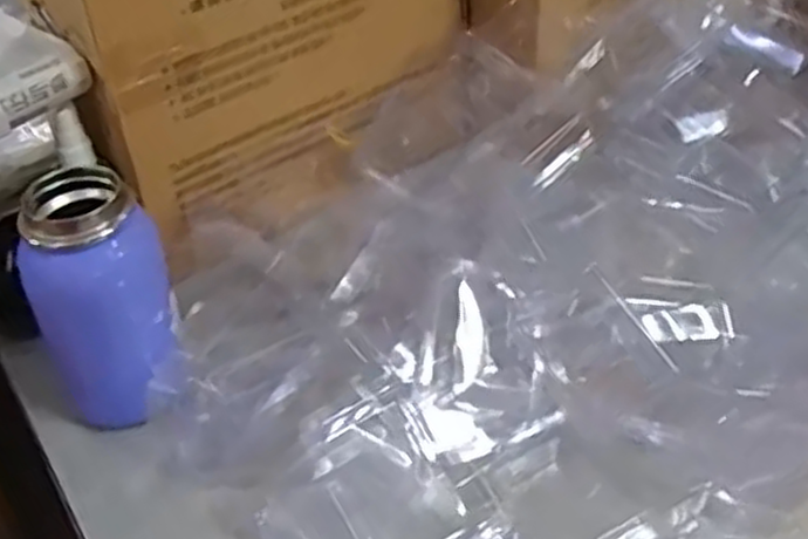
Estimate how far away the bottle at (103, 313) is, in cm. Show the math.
Opposite edges: (58, 167), (142, 423)
Actual size ~ 14.8 cm
Size in the image = sqrt((142 - 58)**2 + (423 - 167)**2) = 269 px
Focal length ~ 880 px
Distance from the camera = focal length * actual size / size in the image = 880 * 14.8 / 269 = 48.4 cm
